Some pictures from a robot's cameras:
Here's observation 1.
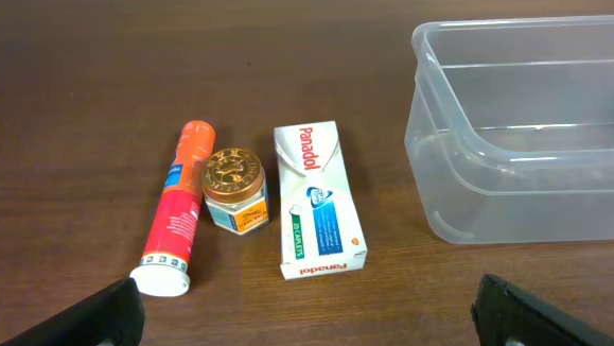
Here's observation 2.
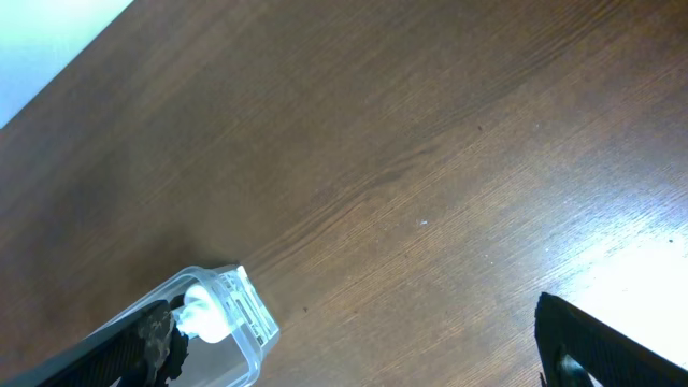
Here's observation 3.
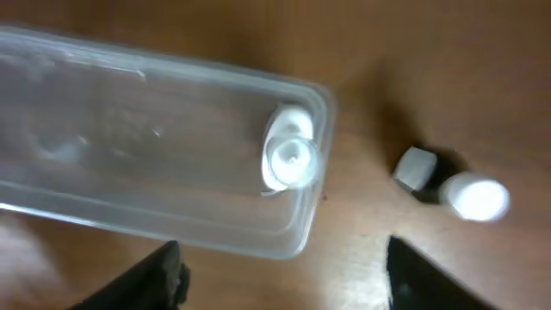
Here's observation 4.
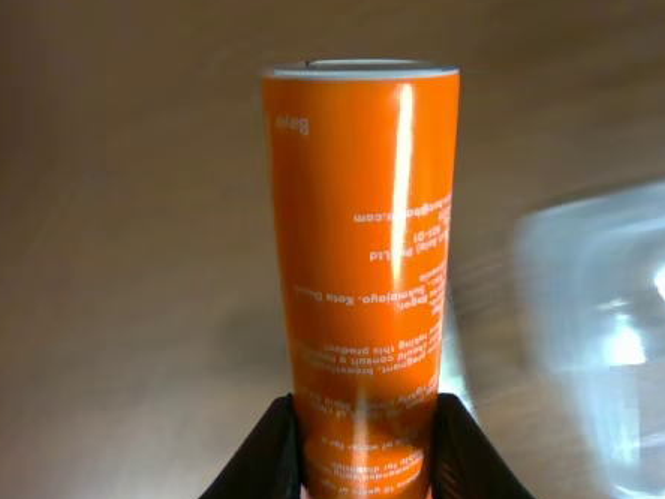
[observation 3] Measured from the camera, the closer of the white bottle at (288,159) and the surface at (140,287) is the surface at (140,287).
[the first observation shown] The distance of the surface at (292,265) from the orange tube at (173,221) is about 8.2 cm.
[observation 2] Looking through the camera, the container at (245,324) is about 38.0 cm away.
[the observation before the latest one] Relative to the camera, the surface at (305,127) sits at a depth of 19.9 cm.
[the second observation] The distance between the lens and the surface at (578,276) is 37.2 cm.
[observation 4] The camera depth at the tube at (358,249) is 7.0 cm.
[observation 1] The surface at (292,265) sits 20.8 cm from the camera.
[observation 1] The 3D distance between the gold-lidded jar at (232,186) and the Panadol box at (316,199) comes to 5.5 cm.
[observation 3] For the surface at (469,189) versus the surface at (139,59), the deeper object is the surface at (139,59).
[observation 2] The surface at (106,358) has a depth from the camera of 6.8 cm.
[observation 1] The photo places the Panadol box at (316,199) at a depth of 22.7 cm.
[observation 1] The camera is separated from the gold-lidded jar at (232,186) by 21.8 cm.
